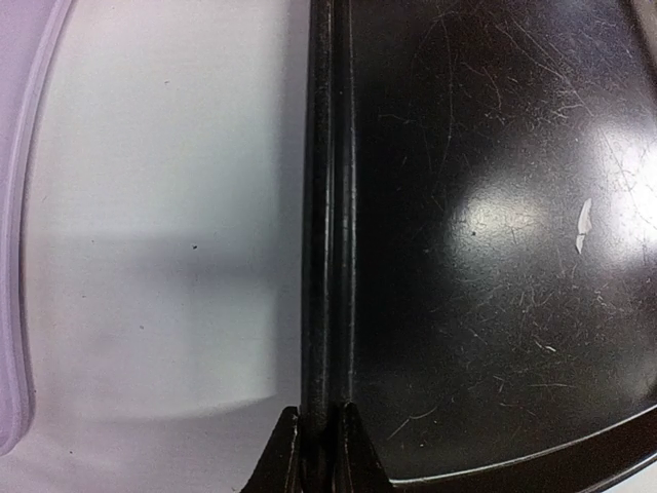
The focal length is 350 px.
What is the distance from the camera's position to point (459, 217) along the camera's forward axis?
0.11 meters

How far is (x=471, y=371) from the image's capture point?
107 mm

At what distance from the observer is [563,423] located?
108mm

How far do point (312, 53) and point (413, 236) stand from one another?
0.226 feet

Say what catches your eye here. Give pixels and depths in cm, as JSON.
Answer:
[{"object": "tray floor", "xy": [493, 308], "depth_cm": 10.8}, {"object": "small white dough scrap", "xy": [583, 226], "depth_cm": 11.2}]

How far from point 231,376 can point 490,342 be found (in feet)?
0.28

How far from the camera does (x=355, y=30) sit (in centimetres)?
11.0

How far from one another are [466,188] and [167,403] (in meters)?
0.12

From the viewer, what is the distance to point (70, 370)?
3.77 inches

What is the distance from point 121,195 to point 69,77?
0.189ft

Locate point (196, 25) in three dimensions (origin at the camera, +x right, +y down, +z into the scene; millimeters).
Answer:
(-44, -78, 105)

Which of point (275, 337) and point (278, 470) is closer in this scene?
point (278, 470)

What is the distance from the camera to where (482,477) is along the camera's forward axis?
104 mm

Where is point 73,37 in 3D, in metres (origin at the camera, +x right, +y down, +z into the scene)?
(-0.100, -0.083, 0.101)

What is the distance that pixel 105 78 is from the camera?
0.333 feet

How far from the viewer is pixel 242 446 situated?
100 millimetres

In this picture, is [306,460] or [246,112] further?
[246,112]
